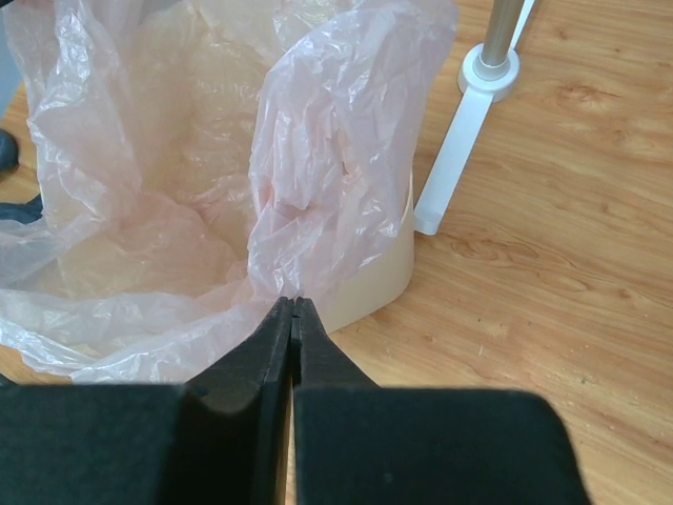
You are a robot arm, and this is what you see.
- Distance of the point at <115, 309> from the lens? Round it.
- 20 centimetres
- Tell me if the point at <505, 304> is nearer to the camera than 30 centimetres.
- no
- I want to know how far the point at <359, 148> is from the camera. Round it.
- 19 centimetres
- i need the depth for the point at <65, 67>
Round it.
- 23 centimetres
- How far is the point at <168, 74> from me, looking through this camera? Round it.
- 27 centimetres
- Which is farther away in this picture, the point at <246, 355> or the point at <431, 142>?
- the point at <431, 142>
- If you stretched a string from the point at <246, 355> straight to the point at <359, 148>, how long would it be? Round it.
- 12 centimetres
